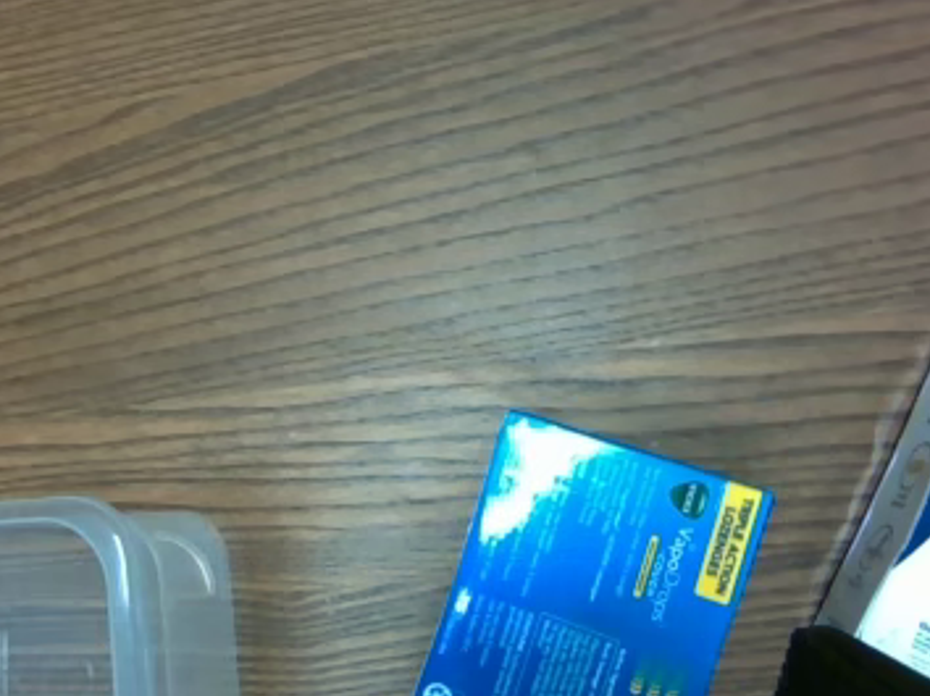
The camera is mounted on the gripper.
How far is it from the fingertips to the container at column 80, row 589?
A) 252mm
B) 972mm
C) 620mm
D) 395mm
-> A) 252mm
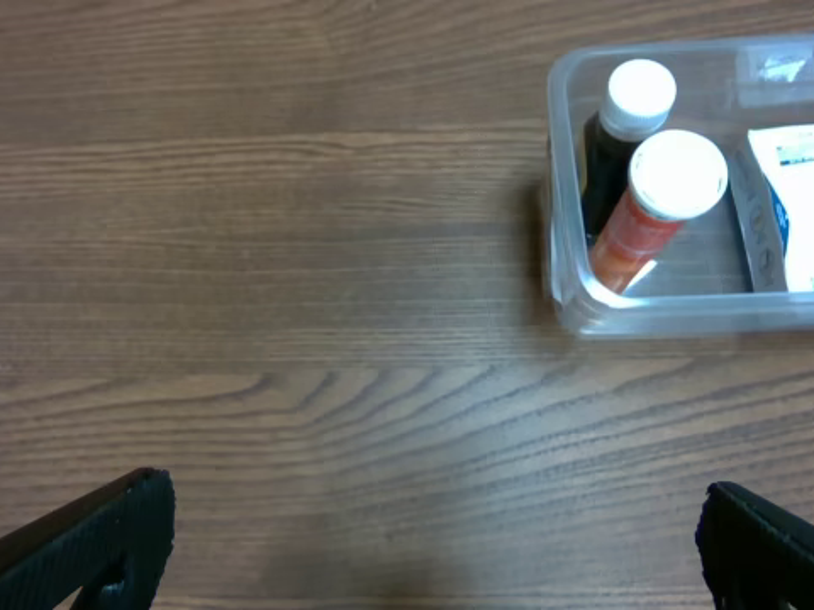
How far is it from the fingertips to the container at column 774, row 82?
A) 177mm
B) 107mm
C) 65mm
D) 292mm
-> D) 292mm
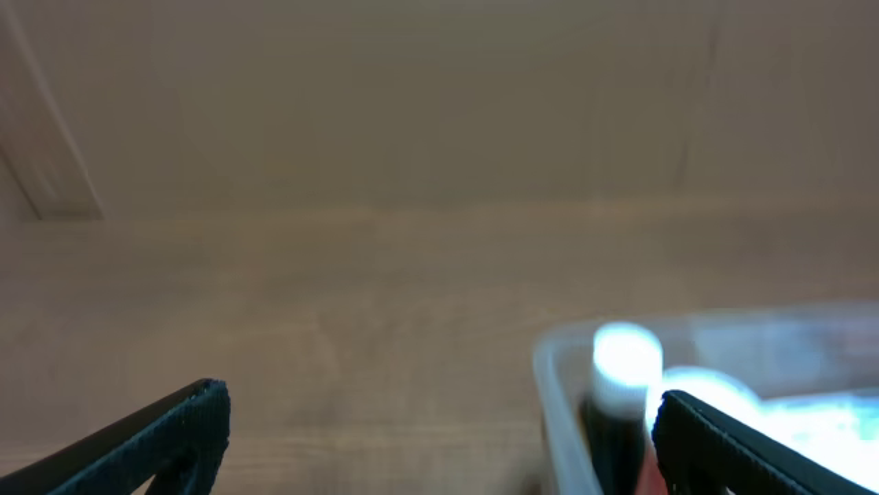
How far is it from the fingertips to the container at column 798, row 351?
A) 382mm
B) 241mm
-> B) 241mm
